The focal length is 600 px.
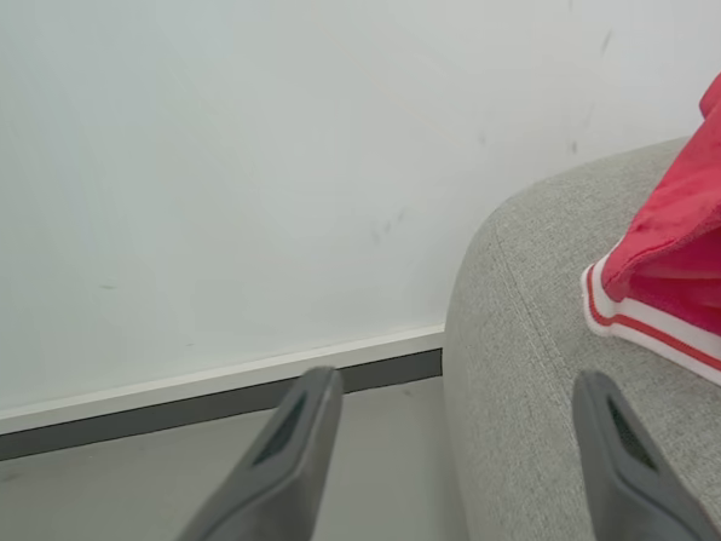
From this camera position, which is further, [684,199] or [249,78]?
[249,78]

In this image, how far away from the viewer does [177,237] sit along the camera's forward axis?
607mm

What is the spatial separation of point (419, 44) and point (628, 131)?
21.7 cm

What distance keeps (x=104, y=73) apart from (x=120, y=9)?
53 mm

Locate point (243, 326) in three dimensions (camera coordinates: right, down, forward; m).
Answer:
(-0.123, 0.061, 0.658)

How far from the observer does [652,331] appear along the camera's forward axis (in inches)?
7.32

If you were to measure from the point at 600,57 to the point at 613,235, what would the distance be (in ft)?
1.11

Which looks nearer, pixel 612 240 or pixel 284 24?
pixel 612 240

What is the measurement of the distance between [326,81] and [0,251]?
13.53 inches

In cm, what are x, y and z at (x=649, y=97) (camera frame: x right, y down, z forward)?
(27.1, -16.6, 54.3)

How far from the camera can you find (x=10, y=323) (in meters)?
0.65

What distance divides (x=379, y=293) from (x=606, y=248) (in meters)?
0.41

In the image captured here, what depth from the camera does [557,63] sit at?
0.53m

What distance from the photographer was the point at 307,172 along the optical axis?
1.894ft

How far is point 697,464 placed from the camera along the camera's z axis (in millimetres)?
153

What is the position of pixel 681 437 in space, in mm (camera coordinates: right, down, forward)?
(97, 50, 162)

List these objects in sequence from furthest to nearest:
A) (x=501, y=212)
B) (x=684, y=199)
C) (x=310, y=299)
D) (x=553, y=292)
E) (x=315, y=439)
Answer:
(x=310, y=299) > (x=501, y=212) > (x=553, y=292) > (x=684, y=199) > (x=315, y=439)

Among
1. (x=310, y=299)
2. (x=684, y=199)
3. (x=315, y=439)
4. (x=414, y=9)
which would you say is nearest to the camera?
(x=315, y=439)

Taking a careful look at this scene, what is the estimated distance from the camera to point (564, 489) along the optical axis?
18.4 centimetres

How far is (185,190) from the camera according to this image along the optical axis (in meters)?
0.58

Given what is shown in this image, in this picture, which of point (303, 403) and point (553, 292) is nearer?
point (303, 403)

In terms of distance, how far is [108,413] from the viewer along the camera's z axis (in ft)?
2.30

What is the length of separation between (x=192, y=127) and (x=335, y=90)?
0.418 ft
